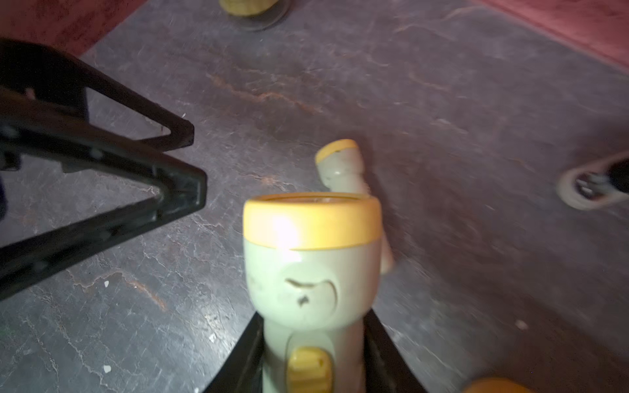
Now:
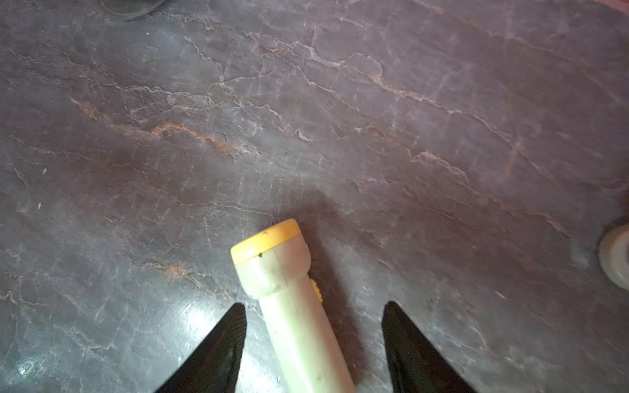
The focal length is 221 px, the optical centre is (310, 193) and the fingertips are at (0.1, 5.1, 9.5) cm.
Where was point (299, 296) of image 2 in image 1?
[358, 181]
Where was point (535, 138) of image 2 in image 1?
[515, 115]
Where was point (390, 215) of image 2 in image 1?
[416, 154]
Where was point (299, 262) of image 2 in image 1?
[359, 162]
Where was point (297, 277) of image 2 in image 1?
[357, 171]
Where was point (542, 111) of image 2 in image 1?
[519, 100]
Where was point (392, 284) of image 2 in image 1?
[416, 196]
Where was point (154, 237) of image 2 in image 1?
[255, 159]
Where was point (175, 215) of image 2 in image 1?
[271, 146]
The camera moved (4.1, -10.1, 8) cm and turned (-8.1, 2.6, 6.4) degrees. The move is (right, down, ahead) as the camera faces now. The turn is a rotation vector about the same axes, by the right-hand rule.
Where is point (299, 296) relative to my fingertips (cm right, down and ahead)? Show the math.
Same point in image 1: (358, 181)
Lens distortion: small
Corrected for the turn = (358, 181) rotated by (8.1, -2.6, -6.4) degrees = (345, 145)
Shift in y = 145 - 296 = -151 px
Pixels from centre = 145 - 193 = -48 px
Depth = (focal length * move down - pixels from centre * move ahead) / shift = (221 * (-10.1) - (-48) * 8) / (-151) = (-2232.1 - (-384)) / (-151) = -1848.1 / (-151) = 12.2 cm
Right of the camera: about -0.6 cm
Down from the camera: about 5.4 cm
From the fingertips = (right, down, depth) - fingertips = (-0.6, 5.4, 12.2) - (0.1, 5.1, 9.5) = (-0.7, 0.3, 2.7) cm
Between the fingers? no
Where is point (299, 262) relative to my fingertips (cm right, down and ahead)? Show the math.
Same point in image 1: (359, 162)
Lens distortion: small
Corrected for the turn = (359, 162) rotated by (8.1, -2.6, -6.4) degrees = (344, 125)
Shift in y = 125 - 262 = -137 px
Pixels from centre = 125 - 193 = -68 px
Depth = (focal length * move down - pixels from centre * move ahead) / shift = (221 * (-10.1) - (-68) * 8) / (-137) = (-2232.1 - (-544)) / (-137) = -1688.1 / (-137) = 12.3 cm
Right of the camera: about -0.6 cm
Down from the camera: about 3.6 cm
From the fingertips = (right, down, depth) - fingertips = (-0.6, 3.6, 12.3) - (0.1, 5.1, 9.5) = (-0.7, -1.5, 2.8) cm
Between the fingers? no
